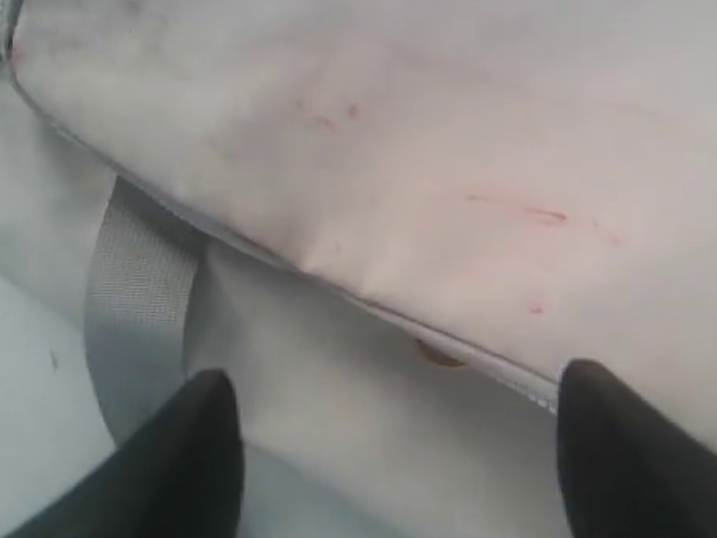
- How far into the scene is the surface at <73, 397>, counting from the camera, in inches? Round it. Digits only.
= 12
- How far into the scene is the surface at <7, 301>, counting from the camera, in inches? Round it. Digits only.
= 13
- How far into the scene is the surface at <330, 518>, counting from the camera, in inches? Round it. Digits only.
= 11
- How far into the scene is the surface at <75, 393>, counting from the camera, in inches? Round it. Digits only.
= 12
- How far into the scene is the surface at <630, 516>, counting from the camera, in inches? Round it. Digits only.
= 4
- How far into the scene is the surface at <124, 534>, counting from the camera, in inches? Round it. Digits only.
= 3
